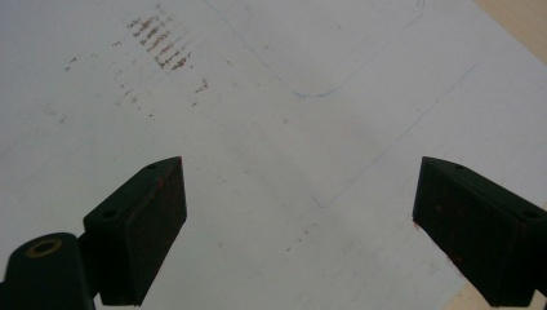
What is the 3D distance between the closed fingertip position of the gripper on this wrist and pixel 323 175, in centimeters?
17.2

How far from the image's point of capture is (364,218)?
0.883 feet

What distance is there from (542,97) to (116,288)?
0.399 m

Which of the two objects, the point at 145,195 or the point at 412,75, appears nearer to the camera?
the point at 145,195

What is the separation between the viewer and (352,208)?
0.271 meters

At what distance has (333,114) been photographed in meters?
0.292

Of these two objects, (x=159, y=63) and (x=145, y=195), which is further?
(x=159, y=63)

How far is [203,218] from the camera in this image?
27.2 centimetres

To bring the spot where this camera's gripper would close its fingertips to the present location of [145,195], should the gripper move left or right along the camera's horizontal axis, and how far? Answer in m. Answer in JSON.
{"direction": "left", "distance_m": 0.042}

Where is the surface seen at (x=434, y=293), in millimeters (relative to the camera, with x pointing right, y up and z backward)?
(147, -126, -254)

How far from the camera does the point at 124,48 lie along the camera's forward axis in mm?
311

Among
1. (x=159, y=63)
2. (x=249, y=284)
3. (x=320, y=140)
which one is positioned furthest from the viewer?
(x=159, y=63)

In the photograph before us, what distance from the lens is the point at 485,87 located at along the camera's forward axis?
0.294 metres

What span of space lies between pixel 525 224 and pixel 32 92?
15.91 inches

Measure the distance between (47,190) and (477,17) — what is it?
494 mm

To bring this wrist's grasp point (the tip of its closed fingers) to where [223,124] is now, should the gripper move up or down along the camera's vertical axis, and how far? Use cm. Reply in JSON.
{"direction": "up", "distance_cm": 3.8}

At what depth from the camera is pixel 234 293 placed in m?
0.257

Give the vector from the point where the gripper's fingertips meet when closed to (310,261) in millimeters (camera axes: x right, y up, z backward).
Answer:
(26, -93, -150)

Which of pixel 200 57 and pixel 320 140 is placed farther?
pixel 200 57

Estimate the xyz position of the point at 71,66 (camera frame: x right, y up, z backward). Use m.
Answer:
(-0.222, 0.098, -0.307)

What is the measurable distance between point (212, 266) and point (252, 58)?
0.713 feet

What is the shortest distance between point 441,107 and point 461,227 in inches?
10.07

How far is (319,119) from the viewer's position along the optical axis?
0.955 feet

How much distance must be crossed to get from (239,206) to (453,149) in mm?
222

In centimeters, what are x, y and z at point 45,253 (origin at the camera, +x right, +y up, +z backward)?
(-4.9, -2.1, -6.0)

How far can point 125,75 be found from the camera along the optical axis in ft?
0.998

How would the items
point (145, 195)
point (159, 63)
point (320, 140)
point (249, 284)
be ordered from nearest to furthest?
point (145, 195) < point (249, 284) < point (320, 140) < point (159, 63)
